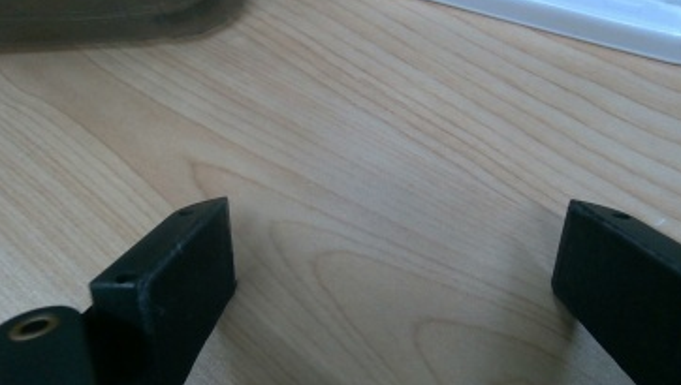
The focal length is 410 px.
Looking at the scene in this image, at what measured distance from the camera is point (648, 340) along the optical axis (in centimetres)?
6.4

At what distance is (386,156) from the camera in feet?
0.389

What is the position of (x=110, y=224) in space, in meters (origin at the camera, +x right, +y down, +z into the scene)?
(-0.062, 0.009, 0.111)

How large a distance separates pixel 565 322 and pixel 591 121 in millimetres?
65

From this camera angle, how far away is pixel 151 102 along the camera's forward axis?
0.132 m

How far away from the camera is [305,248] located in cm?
10.5

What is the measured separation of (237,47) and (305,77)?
0.028 m

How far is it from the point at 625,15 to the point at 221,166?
139 mm

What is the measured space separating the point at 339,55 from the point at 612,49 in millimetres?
94

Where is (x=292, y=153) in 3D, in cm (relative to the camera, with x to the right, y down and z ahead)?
(-1.4, -1.1, 12.0)

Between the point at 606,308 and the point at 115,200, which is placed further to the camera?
the point at 115,200

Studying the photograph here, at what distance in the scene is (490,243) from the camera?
0.342ft

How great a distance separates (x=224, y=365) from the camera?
92 mm

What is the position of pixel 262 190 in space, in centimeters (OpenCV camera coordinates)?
(-2.2, 0.0, 11.4)

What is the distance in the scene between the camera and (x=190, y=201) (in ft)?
0.372

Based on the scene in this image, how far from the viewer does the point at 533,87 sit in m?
0.130

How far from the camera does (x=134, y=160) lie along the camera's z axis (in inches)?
4.76

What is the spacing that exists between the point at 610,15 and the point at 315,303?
0.133 metres

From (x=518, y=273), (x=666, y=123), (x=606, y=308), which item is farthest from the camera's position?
(x=666, y=123)

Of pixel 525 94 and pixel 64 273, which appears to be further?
pixel 525 94

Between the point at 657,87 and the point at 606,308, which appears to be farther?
the point at 657,87

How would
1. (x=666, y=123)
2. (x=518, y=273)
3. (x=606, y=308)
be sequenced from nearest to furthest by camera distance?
(x=606, y=308) < (x=518, y=273) < (x=666, y=123)

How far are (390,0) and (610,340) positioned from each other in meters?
0.131
